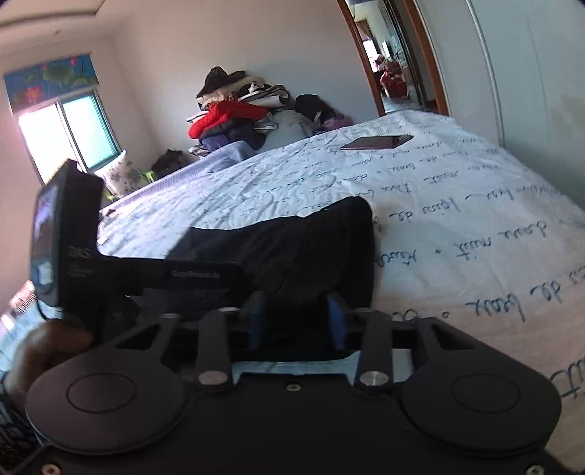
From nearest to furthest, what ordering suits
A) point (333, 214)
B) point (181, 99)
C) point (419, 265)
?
point (419, 265) → point (333, 214) → point (181, 99)

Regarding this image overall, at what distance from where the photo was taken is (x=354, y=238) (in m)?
0.219

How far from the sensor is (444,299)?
0.154 metres

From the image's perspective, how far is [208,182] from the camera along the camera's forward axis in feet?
2.675

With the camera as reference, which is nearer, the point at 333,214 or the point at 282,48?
the point at 333,214

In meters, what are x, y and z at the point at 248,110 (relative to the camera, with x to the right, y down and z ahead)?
(-0.391, -1.069, 2.094)

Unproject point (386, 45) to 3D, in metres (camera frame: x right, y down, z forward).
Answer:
(1.441, -3.043, 3.343)

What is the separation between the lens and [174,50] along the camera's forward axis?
2306 millimetres

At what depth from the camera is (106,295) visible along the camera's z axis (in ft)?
0.448

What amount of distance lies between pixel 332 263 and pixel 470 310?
0.104m

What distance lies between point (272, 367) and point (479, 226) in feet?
0.647

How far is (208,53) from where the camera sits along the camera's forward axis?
7.528 ft

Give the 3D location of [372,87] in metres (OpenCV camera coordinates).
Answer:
(0.743, -1.450, 2.263)

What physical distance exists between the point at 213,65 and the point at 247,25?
22.53 inches

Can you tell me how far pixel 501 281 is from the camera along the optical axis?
0.462ft

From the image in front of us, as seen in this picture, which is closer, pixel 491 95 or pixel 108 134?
pixel 491 95

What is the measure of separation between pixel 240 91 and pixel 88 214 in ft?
7.936

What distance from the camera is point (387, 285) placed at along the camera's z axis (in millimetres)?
188

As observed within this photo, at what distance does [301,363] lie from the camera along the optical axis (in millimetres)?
141

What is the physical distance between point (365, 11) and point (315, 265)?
4728mm

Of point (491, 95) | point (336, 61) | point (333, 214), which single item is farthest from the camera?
point (336, 61)

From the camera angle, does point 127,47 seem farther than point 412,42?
No

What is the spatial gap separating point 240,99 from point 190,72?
98.6cm
